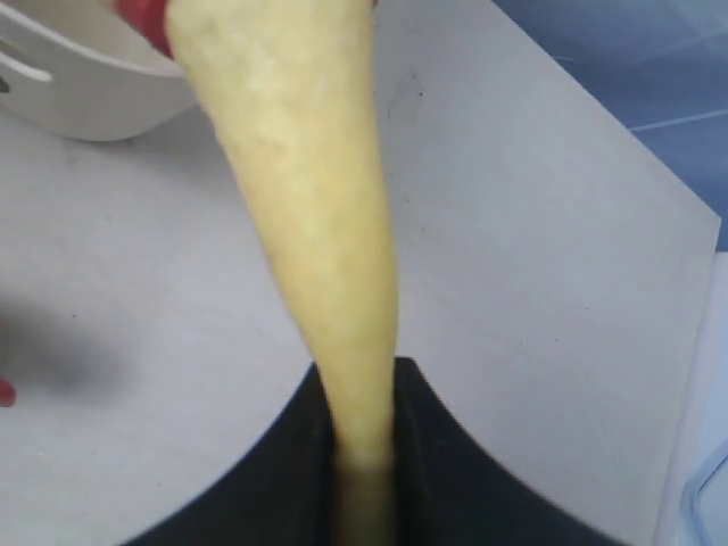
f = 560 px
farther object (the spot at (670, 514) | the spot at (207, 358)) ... The spot at (670, 514)
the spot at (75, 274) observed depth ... 25.0 cm
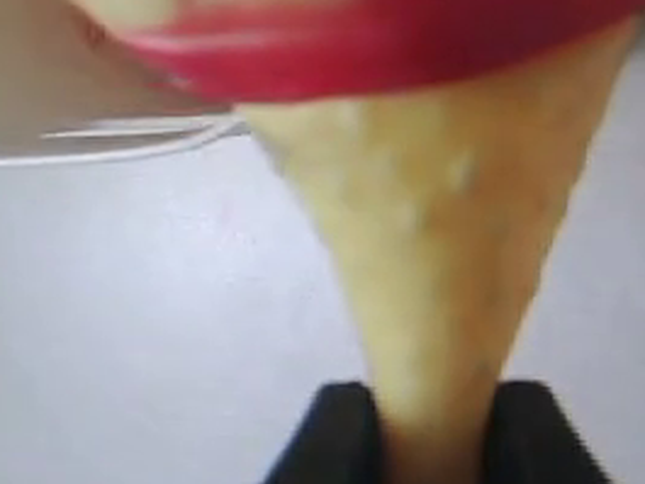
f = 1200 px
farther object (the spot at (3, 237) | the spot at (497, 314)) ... The spot at (3, 237)
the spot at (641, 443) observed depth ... 31.7 cm
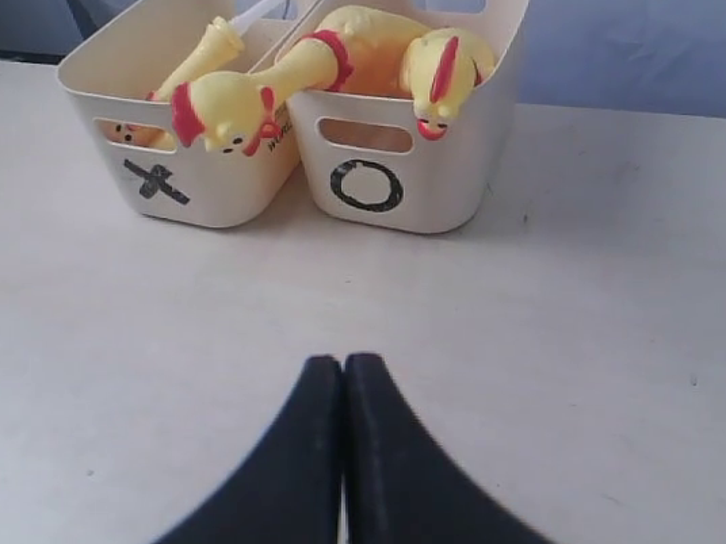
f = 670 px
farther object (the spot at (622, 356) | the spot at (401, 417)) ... The spot at (622, 356)
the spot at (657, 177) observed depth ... 60.0 cm
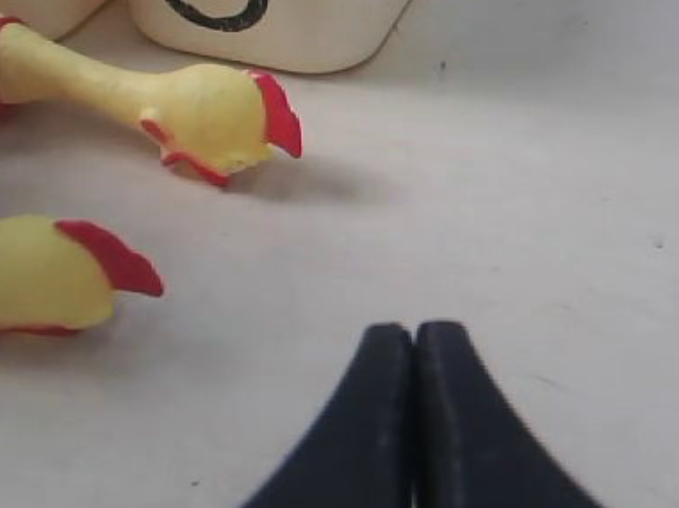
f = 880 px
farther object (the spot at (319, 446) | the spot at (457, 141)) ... The spot at (457, 141)
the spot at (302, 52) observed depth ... 49.4 cm
